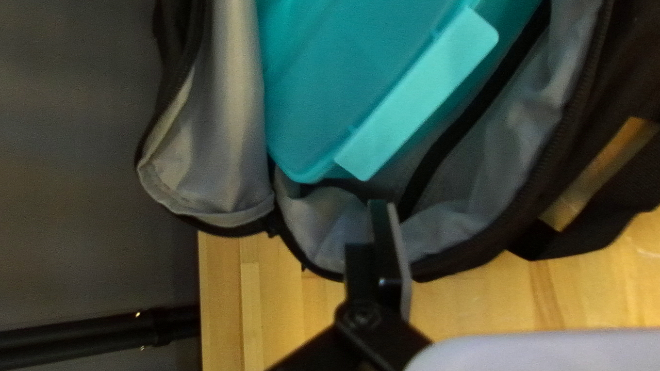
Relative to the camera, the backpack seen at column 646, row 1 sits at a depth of 0.22 meters.
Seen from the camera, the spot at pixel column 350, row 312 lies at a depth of 0.11 meters.
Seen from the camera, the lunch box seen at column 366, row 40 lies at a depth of 0.27 meters.
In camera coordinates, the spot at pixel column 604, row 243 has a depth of 0.26 meters.
